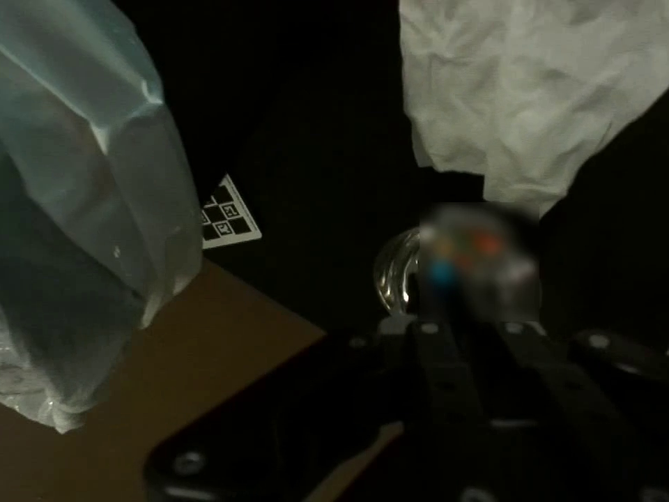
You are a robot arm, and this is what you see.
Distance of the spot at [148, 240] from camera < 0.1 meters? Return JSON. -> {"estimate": false}
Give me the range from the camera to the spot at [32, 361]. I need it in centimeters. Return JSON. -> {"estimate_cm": 16.7}
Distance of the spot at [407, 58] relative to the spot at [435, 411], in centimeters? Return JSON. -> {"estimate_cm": 28.5}
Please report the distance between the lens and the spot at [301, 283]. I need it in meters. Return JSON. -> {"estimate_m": 0.578}
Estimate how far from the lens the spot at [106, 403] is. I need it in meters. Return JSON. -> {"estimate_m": 0.513}
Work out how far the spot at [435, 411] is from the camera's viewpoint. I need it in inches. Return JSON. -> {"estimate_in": 3.5}
